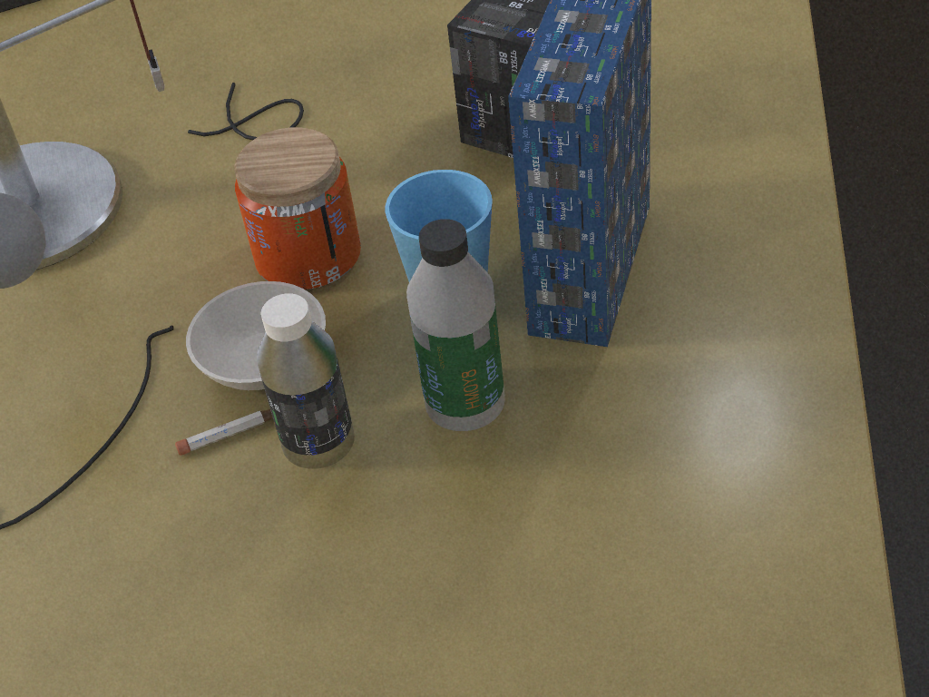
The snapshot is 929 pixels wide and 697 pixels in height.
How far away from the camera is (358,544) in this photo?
0.912 m

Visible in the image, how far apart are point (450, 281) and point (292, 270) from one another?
216 mm

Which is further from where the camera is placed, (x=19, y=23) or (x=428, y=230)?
(x=19, y=23)

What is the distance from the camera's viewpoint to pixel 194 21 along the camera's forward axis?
135.5cm

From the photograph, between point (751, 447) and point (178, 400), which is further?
point (178, 400)

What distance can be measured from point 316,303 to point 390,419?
10.7cm

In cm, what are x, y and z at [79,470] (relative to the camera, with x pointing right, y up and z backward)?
(-26.7, -8.5, -97.2)

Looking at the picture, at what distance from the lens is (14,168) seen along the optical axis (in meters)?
1.131

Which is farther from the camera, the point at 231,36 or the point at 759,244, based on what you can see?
the point at 231,36

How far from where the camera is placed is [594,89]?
2.843 feet

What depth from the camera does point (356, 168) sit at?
117.8cm

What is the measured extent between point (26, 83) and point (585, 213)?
642mm

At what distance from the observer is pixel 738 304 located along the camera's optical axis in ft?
3.377

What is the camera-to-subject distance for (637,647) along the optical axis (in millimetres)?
841

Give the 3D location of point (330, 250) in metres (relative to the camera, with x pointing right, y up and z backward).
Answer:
(-0.101, 0.073, -1.056)

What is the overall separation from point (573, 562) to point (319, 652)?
0.552 feet

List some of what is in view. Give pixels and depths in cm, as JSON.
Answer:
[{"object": "pencil", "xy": [222, 431], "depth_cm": 97.8}]

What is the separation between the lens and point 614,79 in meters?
0.883
